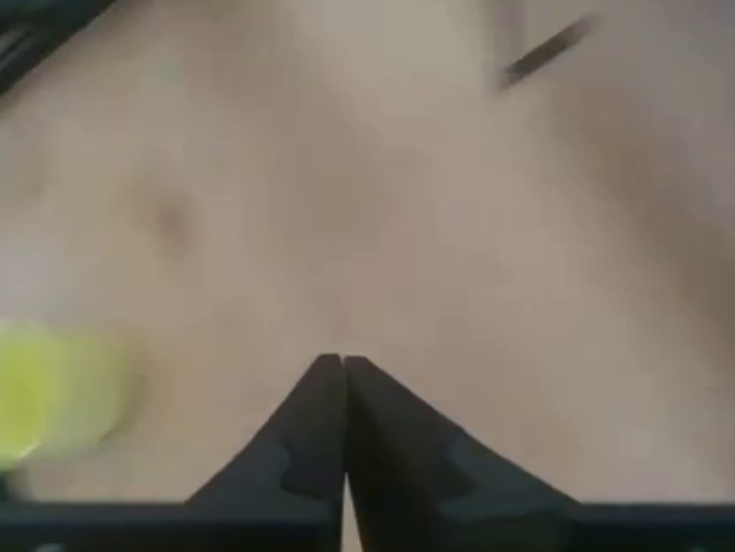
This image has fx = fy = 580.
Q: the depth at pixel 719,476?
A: 32.5 centimetres
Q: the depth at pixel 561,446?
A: 34.3 centimetres
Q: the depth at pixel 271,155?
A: 40.8 centimetres
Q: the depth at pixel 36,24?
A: 44.4 centimetres
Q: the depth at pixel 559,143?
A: 37.0 centimetres
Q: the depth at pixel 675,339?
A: 34.0 centimetres
